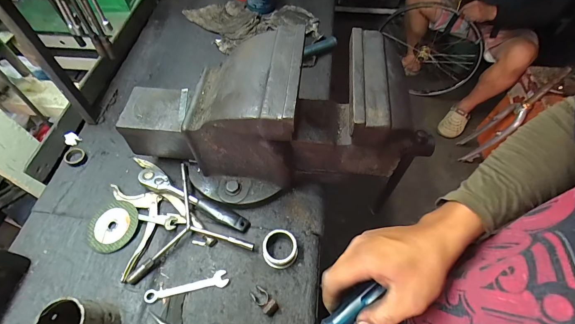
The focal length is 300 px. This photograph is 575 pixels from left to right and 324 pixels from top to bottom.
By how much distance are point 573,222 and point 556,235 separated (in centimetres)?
1.5

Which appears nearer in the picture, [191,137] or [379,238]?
[379,238]

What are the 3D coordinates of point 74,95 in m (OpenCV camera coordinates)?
(-0.467, -0.146, 0.651)

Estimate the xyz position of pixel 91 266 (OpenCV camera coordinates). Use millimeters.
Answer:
(-363, 193, 557)

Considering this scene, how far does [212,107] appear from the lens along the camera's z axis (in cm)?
45.7

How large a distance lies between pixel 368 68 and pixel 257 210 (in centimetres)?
34.1

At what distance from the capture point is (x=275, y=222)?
0.594m

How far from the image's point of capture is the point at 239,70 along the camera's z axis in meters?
0.459

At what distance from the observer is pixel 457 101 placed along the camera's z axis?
1878mm

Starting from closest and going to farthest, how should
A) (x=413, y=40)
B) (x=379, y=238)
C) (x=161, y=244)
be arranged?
(x=379, y=238) → (x=161, y=244) → (x=413, y=40)

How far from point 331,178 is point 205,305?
0.328 m

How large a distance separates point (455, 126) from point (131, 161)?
171.5 cm

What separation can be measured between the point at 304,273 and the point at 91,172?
51.6 centimetres

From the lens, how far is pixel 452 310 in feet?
0.986

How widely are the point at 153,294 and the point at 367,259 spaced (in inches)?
16.41

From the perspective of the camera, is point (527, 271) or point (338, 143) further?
point (338, 143)

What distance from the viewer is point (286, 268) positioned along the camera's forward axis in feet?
1.806

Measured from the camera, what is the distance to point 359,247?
11.91 inches

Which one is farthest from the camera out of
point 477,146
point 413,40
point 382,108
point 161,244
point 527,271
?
point 413,40

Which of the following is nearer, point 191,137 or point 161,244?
point 191,137

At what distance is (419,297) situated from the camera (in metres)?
0.277

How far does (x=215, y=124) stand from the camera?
44.7cm

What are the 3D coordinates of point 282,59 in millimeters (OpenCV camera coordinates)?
(-7, -153, 442)
